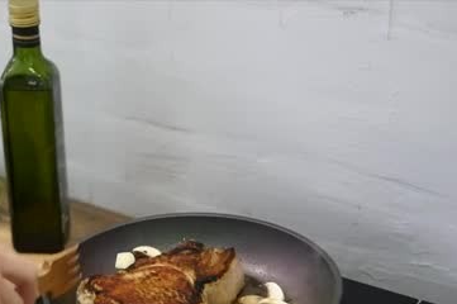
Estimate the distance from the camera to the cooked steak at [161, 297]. ~1.128 metres
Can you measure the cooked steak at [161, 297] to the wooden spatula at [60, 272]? ~0.091 metres
